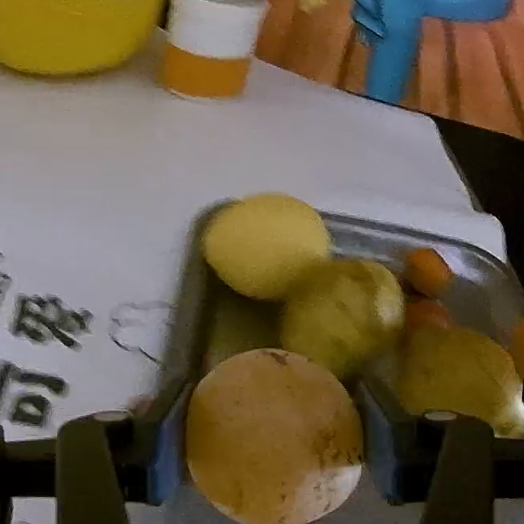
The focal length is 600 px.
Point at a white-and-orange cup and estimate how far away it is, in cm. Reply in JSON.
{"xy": [218, 9], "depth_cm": 45.5}
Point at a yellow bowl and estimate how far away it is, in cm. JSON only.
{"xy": [70, 30], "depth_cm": 42.8}
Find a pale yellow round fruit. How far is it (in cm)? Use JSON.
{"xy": [271, 427], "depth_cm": 12.8}
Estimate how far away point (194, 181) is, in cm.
40.1
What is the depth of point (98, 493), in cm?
7.5
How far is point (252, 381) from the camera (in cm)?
13.8
